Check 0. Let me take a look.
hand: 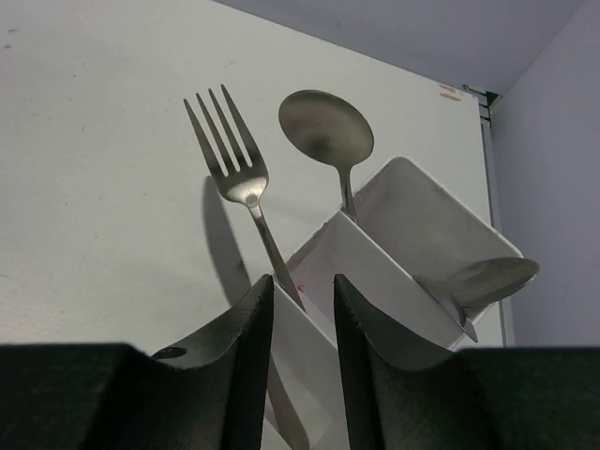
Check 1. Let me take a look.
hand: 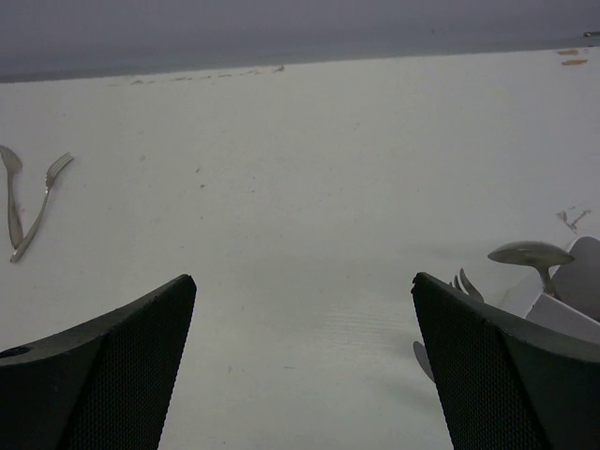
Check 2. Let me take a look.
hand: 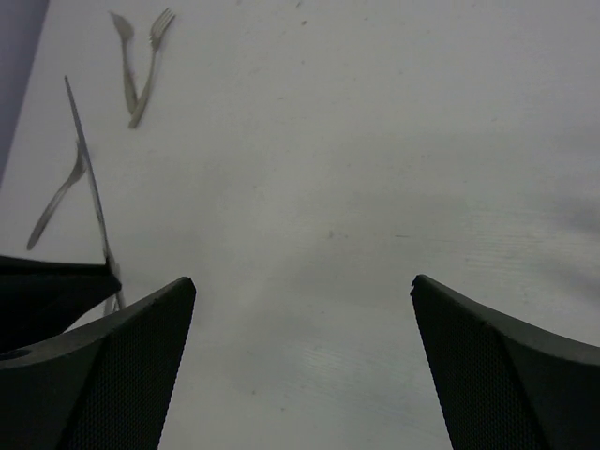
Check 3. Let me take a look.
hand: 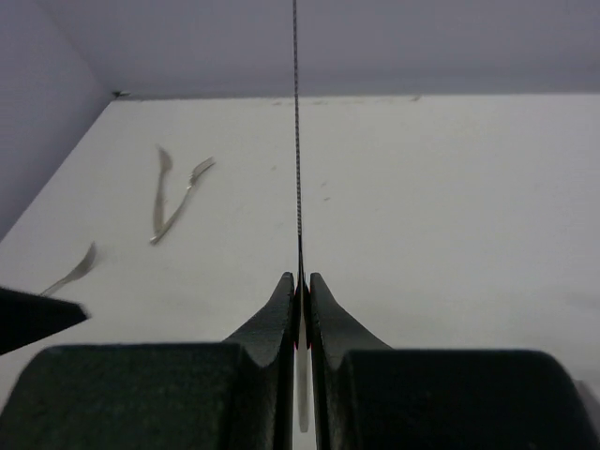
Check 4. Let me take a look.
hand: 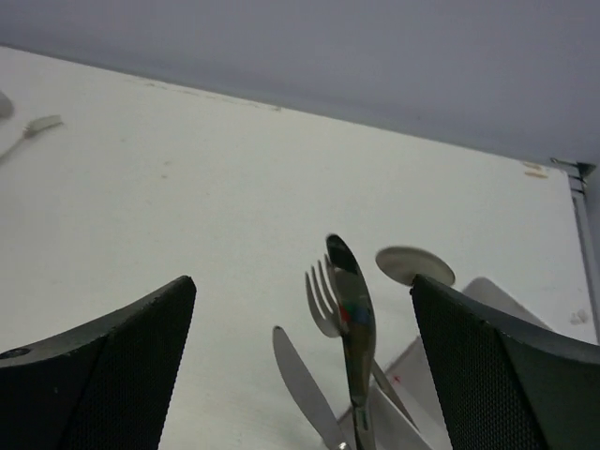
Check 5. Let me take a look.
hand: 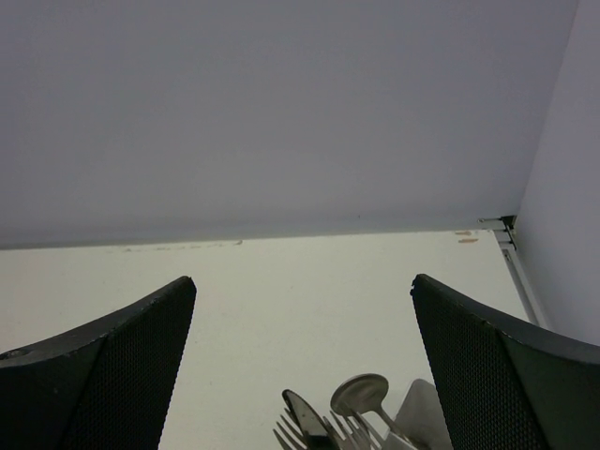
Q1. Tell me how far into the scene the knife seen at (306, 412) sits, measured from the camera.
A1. 27.6 cm

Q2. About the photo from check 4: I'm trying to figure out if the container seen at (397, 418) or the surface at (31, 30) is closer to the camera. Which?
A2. the container seen at (397, 418)

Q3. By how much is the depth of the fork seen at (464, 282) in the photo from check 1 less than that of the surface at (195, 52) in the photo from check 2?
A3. 6.8 cm

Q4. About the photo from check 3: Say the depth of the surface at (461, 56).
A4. 52.7 cm

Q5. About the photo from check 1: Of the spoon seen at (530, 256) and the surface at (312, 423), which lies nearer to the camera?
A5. the spoon seen at (530, 256)

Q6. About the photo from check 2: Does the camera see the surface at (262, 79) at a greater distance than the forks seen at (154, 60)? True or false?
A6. false

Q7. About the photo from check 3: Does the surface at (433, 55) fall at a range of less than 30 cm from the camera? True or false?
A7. false

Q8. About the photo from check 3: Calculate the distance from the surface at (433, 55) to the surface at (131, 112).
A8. 59.0 cm

